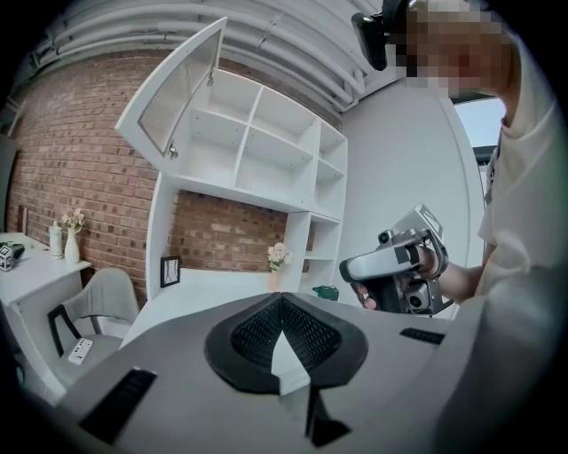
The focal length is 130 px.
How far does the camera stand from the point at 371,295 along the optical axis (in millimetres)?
138

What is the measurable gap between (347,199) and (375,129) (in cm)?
76.0

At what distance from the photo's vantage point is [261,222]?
3.002 feet

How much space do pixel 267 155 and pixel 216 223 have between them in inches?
20.80

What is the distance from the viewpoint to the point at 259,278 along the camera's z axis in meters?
0.825

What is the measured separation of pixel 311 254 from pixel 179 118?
0.925 metres

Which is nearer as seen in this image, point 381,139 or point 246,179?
point 246,179

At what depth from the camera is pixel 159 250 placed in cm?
47.2

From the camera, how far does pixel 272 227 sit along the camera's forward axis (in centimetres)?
95.6

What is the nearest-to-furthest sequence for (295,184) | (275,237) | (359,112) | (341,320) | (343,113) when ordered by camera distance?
(341,320) → (295,184) → (275,237) → (359,112) → (343,113)

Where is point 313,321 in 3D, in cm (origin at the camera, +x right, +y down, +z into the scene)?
(1.9, 5.7, 7.0)

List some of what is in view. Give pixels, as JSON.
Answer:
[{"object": "cabinet door", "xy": [173, 90]}]

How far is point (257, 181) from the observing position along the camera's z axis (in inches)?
32.07

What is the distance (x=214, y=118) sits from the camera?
18.63 inches

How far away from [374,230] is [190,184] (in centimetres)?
123.6

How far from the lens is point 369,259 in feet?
0.396

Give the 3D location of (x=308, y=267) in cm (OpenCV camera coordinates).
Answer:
(22.0, 33.5, 105.9)

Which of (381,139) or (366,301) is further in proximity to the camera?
(381,139)
